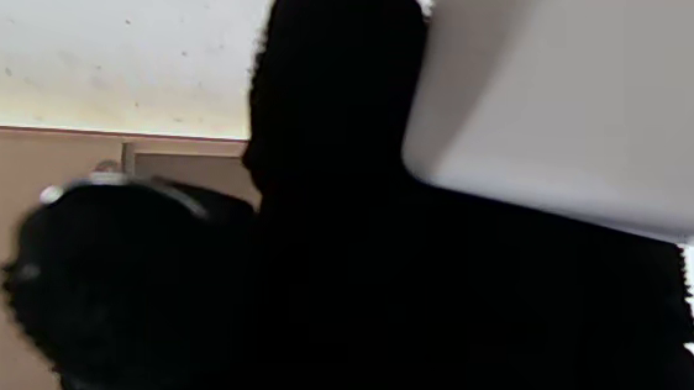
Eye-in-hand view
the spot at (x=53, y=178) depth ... 58.4 cm
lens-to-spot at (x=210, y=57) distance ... 64.7 cm
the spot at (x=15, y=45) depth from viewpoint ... 55.8 cm
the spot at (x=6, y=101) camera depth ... 56.0 cm
